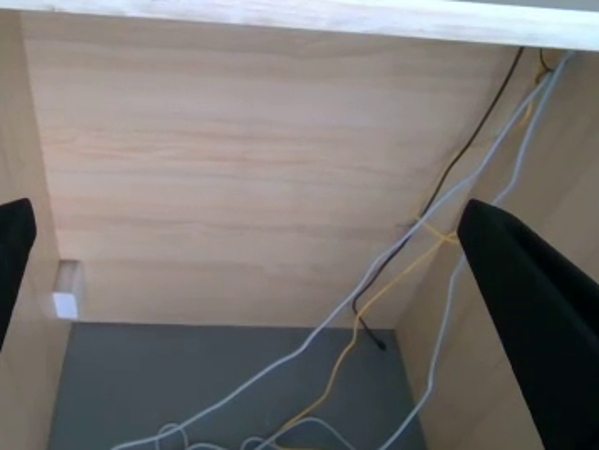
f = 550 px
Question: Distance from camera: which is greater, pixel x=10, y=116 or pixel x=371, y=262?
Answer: pixel x=371, y=262

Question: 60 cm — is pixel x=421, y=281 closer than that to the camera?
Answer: nope

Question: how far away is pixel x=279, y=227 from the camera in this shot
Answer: roughly 116.1 cm

